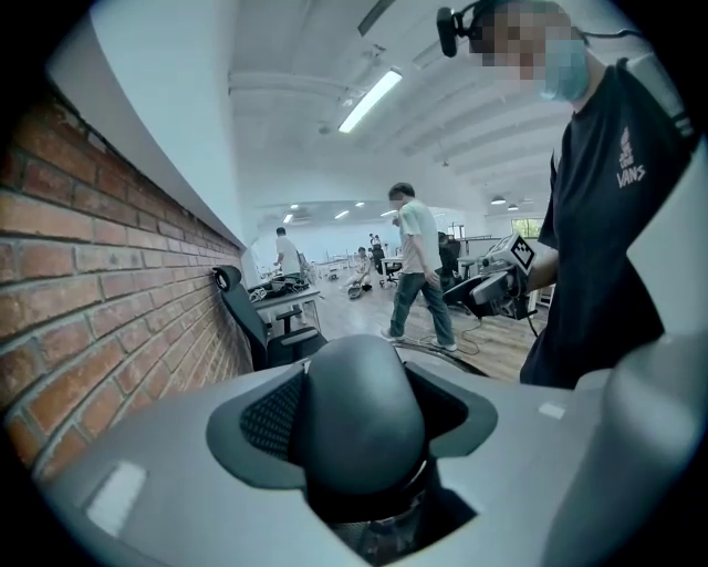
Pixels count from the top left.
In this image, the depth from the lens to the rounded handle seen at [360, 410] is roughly 73 mm.
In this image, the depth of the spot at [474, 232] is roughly 4114 mm.
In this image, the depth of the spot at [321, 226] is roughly 4612 mm.
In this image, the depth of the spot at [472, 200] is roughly 4044 mm.
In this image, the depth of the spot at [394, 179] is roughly 3493 mm.
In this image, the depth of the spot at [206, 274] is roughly 790 mm.
